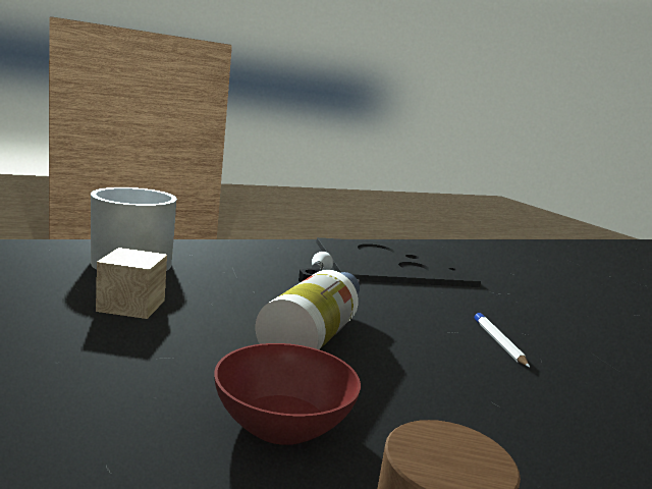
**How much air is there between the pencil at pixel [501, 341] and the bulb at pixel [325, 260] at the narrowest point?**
7.1 inches

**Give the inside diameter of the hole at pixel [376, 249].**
2.1 inches

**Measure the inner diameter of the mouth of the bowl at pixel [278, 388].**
3.6 inches

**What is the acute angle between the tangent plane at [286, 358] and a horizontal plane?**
69 degrees

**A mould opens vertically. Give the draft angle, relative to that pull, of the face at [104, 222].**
1 degree

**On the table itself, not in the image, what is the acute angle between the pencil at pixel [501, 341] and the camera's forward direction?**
11 degrees

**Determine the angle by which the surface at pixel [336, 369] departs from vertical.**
16 degrees

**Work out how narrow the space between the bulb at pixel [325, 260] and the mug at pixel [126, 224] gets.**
6.3 inches

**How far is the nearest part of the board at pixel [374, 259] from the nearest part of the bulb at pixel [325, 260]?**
0.3 inches

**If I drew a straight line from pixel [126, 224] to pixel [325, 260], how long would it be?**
9.0 inches

